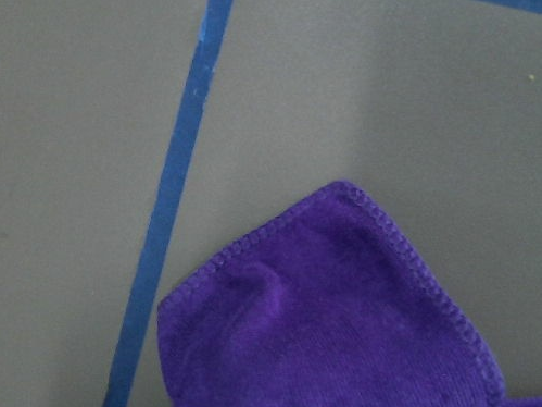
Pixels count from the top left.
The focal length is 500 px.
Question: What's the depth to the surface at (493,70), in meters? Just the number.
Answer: 0.190

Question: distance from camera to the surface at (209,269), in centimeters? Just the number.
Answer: 19.2

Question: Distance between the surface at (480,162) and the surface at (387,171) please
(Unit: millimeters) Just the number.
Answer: 35

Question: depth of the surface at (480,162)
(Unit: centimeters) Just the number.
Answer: 18.8

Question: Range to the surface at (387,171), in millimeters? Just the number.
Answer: 192

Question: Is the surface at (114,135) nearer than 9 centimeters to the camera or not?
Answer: No

